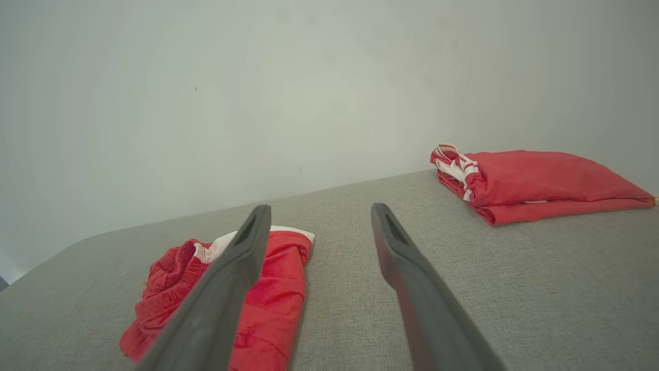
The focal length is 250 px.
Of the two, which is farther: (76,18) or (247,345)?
(76,18)

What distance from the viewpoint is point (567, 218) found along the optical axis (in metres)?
0.28

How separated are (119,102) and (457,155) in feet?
2.55

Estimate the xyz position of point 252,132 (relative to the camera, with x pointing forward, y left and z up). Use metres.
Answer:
(0.631, 0.191, 0.180)

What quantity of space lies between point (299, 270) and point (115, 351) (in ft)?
0.63

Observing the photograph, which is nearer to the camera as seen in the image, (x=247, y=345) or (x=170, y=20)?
(x=247, y=345)

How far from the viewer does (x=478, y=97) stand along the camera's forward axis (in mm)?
576

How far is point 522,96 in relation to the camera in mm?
569

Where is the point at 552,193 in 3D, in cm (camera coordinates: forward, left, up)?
(29.1, -26.2, 1.3)

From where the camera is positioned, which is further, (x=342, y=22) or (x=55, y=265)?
(x=342, y=22)

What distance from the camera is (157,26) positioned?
0.54 meters

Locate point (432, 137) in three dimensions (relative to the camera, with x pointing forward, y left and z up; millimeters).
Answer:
(618, -250, 163)

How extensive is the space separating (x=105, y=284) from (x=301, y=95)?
0.50m

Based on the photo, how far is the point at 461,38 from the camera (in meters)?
0.53

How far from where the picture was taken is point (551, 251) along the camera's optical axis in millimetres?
242

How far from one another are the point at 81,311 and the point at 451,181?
519 millimetres

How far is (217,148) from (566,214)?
0.69 m

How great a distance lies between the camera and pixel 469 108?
587mm

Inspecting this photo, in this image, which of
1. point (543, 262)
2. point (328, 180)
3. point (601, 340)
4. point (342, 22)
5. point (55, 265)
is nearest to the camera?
point (601, 340)

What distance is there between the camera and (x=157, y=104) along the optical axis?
612 mm

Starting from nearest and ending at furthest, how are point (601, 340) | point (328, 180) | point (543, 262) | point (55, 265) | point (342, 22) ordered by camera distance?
1. point (601, 340)
2. point (543, 262)
3. point (55, 265)
4. point (342, 22)
5. point (328, 180)

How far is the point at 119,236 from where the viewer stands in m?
0.46

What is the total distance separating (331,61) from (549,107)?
0.52m
